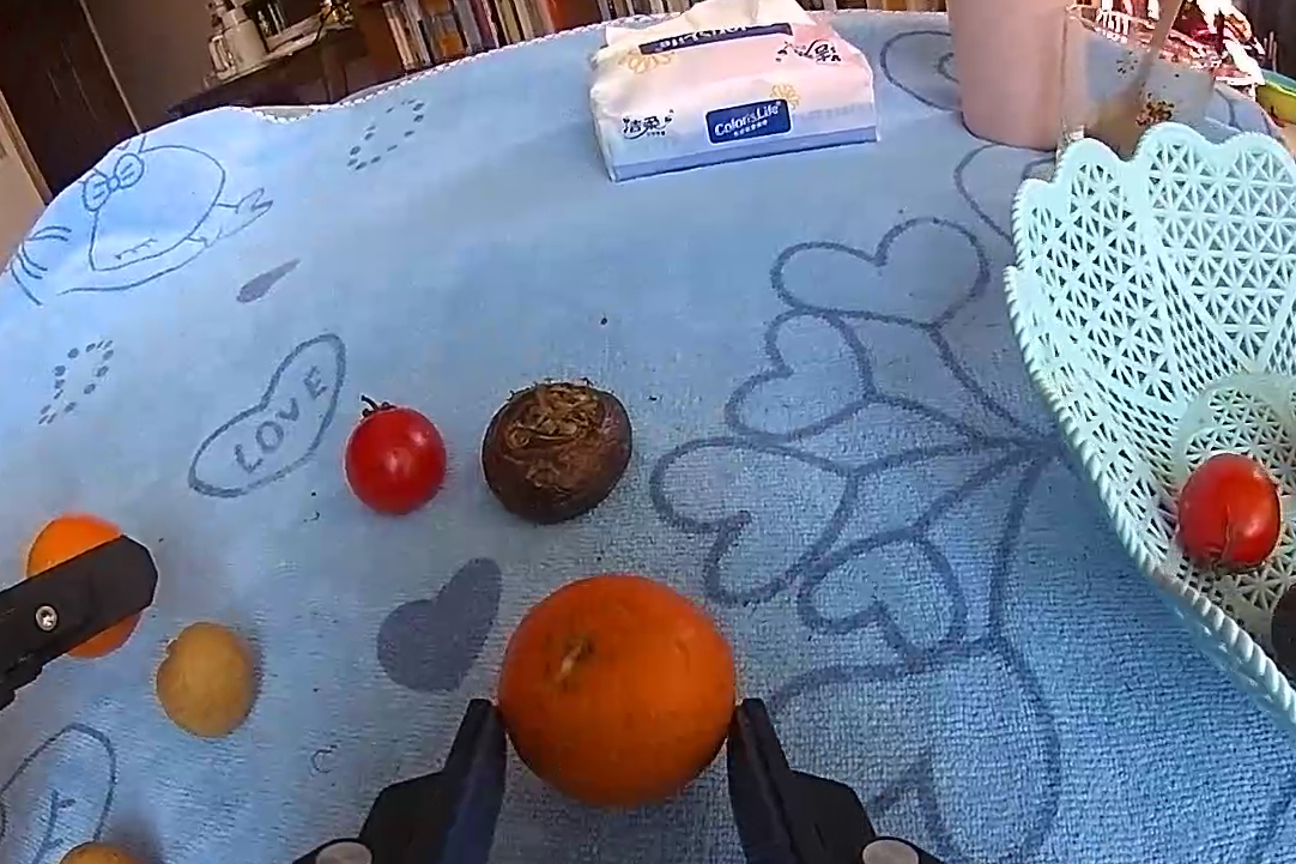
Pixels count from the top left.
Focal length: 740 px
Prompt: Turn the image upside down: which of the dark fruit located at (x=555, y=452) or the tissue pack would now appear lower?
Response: the tissue pack

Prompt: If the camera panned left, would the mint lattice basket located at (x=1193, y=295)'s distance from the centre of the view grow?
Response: yes

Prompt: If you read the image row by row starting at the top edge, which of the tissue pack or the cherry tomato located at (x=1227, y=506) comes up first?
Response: the tissue pack

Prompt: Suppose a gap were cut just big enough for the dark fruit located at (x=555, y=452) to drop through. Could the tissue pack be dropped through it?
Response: no

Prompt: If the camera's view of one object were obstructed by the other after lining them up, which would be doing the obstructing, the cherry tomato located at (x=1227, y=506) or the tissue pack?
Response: the cherry tomato

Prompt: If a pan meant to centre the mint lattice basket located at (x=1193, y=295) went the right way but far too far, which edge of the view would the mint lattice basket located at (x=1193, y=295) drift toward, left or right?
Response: left

